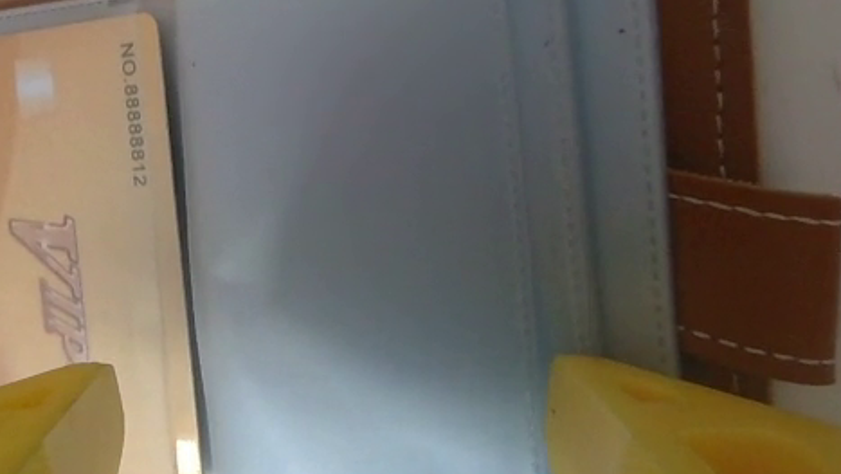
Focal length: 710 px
> If something struck the pale orange credit card near (x=67, y=255) on its left as seen in the photo, would the pale orange credit card near (x=67, y=255) move toward the middle or the edge of the frame?
The middle
> Would tapping the pale orange credit card near (x=67, y=255) from the right move it closer to the middle of the image?
No
